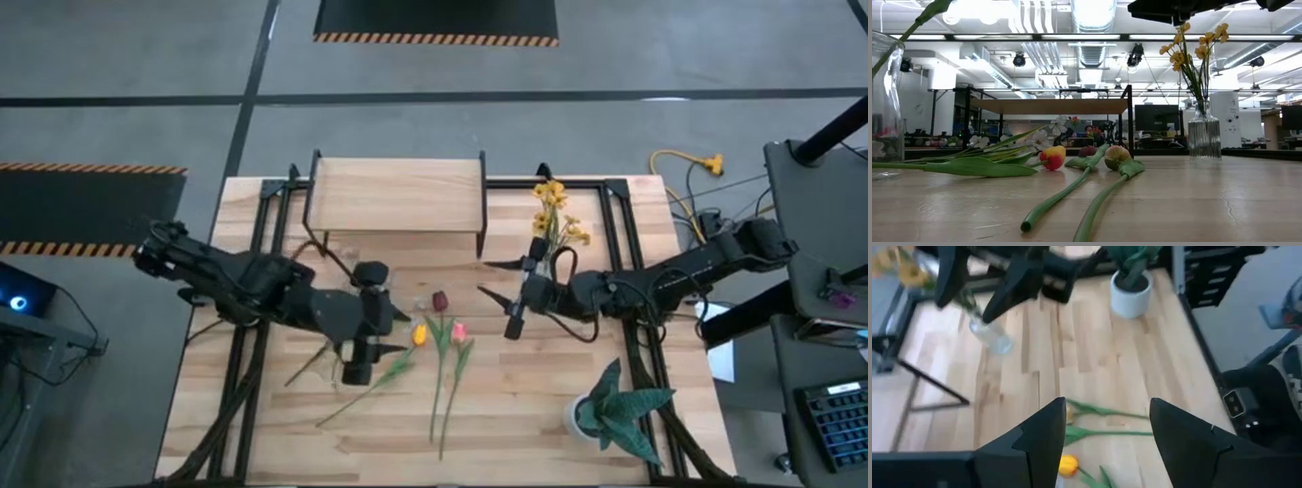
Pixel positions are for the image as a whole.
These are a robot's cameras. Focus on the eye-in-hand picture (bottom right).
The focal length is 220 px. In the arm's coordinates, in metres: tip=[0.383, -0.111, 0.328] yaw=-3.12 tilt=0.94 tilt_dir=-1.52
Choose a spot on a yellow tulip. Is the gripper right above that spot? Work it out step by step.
Yellow tulip: pixel (1067, 464)
Spot straight below the gripper: (1103, 482)
Offset right in the picture ≈ -0.062 m
Offset up in the picture ≈ 0.027 m
Picture right, in the arm's axes = (cos(yaw), sin(yaw)) = (cos(-3.12), sin(-3.12)) = (-1.000, -0.022)
Picture up, in the arm's axes = (-sin(yaw), cos(yaw)) = (0.022, -1.000)
Move = offset right × picture right + offset up × picture up = -0.062 × (-1.000, -0.022) + 0.027 × (0.022, -1.000) = (0.063, -0.026) m
Target = tip + move = (0.383, -0.111) + (0.063, -0.026) = (0.446, -0.137) m
Distance to move = √(0.063² + (-0.026)²) = 0.068 m
Lined up (within 0.02 m)? 0.068 ≥ 0.02, so no
